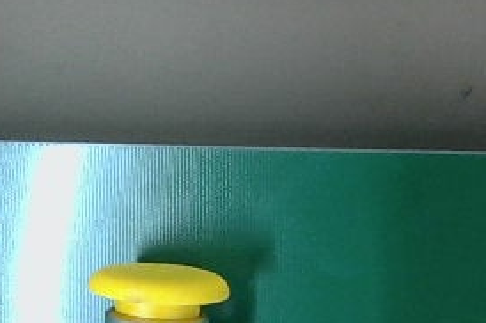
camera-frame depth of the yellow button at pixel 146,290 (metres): 0.223
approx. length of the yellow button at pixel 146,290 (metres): 0.037
